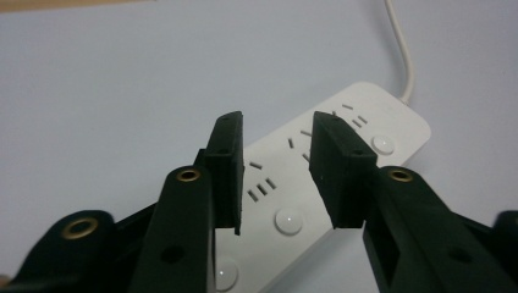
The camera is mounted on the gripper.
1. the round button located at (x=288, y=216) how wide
1.4cm
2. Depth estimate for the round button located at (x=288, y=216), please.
14.3cm
